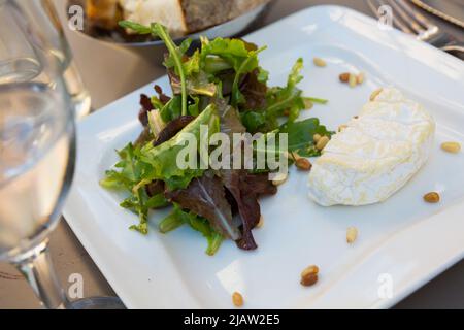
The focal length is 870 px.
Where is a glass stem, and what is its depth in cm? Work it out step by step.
Location: (42, 276)
Endpoints: (29, 252), (59, 308)
Size in pixels = √((59 − 29)² + (308 − 252)²) = 64 px
Physical size ≈ 3.2 cm
Distance from the camera = focal length × physical size / size in pixels = 870 × 3.2 / 64 = 43.5 cm
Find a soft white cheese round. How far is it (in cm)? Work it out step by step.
Location: (373, 153)
Endpoints: (317, 202), (424, 109)
Size in pixels = √((424 − 317)² + (202 − 109)²) = 142 px
Physical size ≈ 8.5 cm
Distance from the camera = focal length × physical size / size in pixels = 870 × 8.5 / 142 = 52.1 cm
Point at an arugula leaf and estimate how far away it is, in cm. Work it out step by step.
Location: (171, 48)
Endpoints: (129, 21), (186, 113)
Size in pixels = √((186 − 129)² + (113 − 21)²) = 108 px
Physical size ≈ 6.9 cm
Distance from the camera = focal length × physical size / size in pixels = 870 × 6.9 / 108 = 55.6 cm
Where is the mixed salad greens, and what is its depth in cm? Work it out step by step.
Location: (222, 109)
Endpoints: (164, 231), (253, 45)
Size in pixels = √((253 − 164)² + (231 − 45)²) = 206 px
Physical size ≈ 12.7 cm
Distance from the camera = focal length × physical size / size in pixels = 870 × 12.7 / 206 = 53.6 cm
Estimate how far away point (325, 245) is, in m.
0.507
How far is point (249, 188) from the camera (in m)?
0.526
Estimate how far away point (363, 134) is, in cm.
53.2
